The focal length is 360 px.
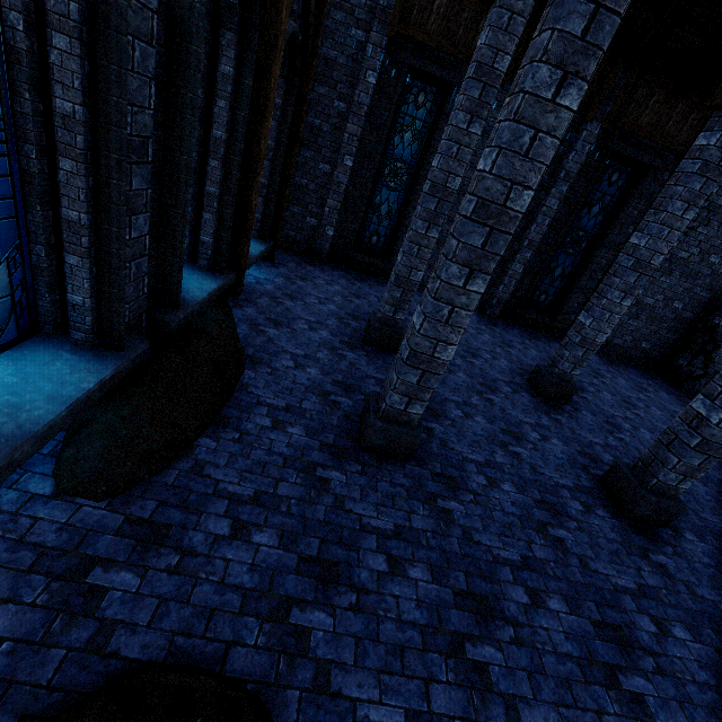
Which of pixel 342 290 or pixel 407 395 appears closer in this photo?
pixel 407 395

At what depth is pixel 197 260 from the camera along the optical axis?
20.4ft

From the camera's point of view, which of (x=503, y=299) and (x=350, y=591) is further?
(x=503, y=299)

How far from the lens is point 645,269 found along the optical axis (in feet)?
21.5

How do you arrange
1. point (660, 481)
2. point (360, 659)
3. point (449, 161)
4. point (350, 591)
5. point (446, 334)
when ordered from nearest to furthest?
1. point (360, 659)
2. point (350, 591)
3. point (446, 334)
4. point (660, 481)
5. point (449, 161)

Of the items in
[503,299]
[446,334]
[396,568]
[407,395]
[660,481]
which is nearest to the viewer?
[396,568]

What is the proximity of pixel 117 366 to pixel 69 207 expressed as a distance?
1493mm

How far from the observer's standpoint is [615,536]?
4.82 meters

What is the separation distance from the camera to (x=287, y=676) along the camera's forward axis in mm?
2500

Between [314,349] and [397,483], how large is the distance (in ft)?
9.93

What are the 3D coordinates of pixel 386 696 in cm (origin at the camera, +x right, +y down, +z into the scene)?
(18, 240, 258)

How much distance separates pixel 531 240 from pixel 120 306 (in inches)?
431

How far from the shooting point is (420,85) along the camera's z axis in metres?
9.56

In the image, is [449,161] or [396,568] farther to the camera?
[449,161]

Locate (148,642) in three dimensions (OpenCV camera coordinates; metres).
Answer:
(-1.43, 1.89, 2.42)

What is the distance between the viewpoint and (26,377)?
3.12m

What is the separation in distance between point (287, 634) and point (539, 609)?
249cm

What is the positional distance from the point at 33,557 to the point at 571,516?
18.8 feet

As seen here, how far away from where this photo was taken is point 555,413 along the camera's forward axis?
24.5ft

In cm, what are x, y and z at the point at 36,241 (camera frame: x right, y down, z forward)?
(-283, -104, 314)

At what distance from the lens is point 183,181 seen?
4.15m

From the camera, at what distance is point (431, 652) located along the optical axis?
2.92 meters

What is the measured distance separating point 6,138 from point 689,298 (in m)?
16.0
